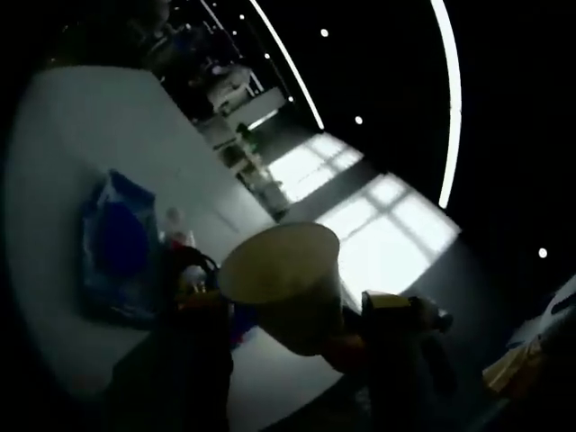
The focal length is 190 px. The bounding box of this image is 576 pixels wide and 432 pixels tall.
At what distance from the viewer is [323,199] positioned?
3.341m

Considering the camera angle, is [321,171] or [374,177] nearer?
[374,177]

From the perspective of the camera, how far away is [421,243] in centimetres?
216.7

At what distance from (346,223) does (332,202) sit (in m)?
0.516

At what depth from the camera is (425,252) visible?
2077mm

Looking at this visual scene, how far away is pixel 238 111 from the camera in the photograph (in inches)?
191.72

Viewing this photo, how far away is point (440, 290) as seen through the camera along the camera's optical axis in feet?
5.571

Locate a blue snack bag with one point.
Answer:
[115,247]

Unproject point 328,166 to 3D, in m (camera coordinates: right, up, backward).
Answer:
(0.674, 0.918, -3.843)

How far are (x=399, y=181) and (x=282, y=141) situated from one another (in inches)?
134.76

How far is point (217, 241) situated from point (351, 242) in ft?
8.032

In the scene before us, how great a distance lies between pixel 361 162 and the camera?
3519mm

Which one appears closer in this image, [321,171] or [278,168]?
[321,171]

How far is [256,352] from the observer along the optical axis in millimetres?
282

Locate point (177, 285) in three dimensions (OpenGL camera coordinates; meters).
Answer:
(-0.144, -0.091, -0.189)

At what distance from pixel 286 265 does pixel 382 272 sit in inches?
98.93

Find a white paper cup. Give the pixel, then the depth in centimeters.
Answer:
(286, 281), 8.1 centimeters

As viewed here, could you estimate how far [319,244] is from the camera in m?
0.096

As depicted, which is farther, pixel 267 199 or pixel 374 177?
pixel 374 177

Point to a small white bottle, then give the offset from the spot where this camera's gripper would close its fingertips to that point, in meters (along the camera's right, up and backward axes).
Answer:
(176, 227), offset (-0.206, 0.022, -0.166)

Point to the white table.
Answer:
(99, 126)
